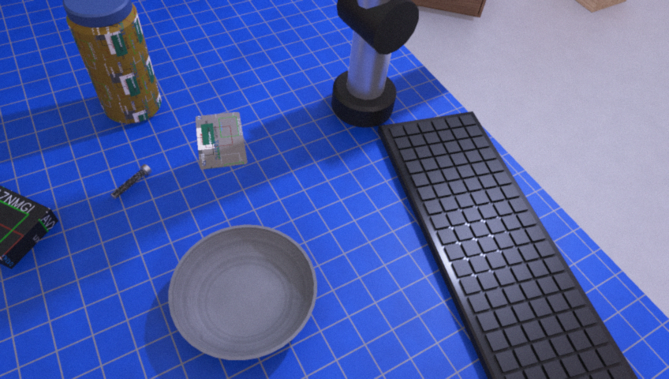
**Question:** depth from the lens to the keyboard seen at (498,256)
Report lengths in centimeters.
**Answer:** 49.9

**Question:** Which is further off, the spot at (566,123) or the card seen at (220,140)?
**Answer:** spot at (566,123)

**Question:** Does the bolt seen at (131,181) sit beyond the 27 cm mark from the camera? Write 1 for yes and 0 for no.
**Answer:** 1

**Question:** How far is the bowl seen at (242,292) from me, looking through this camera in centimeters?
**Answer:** 46.9

